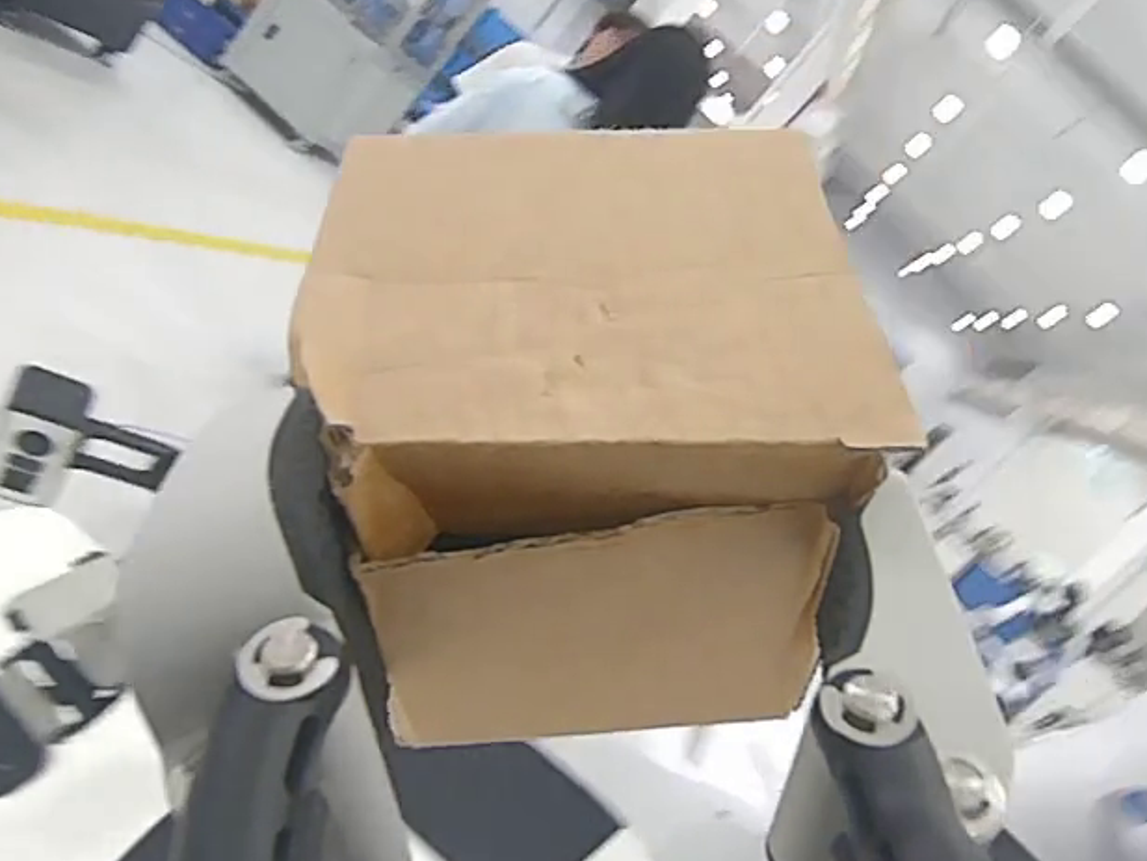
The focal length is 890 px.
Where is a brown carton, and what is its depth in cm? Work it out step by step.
Pixel: (597, 374)
Endpoints: (332, 447), (910, 402)
Size in pixels = sqrt((910 - 332)**2 + (447 - 402)**2) = 580 px
True size ~ 7.1 cm
Distance from the camera = focal length * true size / size in pixels = 890 * 7.1 / 580 = 10.9 cm
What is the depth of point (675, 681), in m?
0.14
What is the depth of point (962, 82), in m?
7.92
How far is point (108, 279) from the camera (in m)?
2.75
